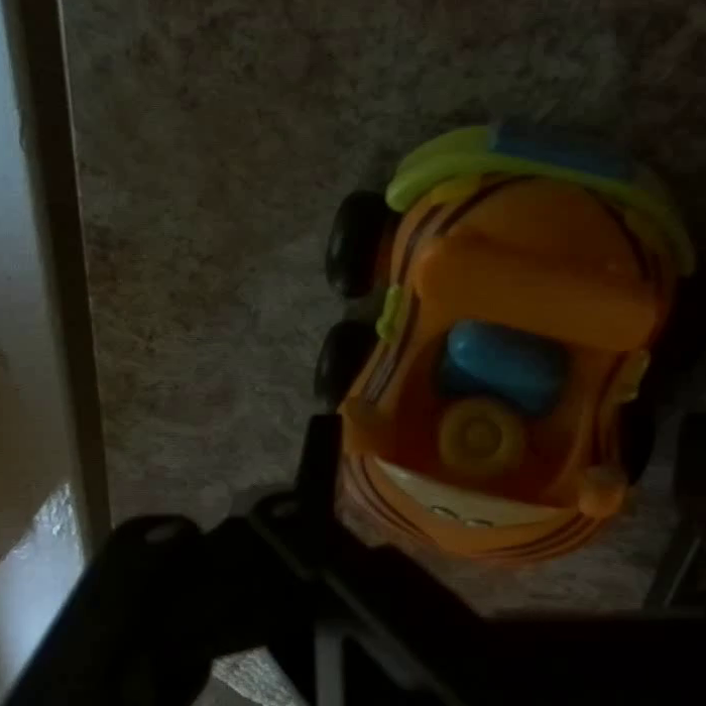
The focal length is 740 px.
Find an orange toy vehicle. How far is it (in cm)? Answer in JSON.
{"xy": [528, 260], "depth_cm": 14.4}
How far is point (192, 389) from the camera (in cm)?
26.4
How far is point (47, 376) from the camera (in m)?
0.350
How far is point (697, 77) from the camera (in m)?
0.171
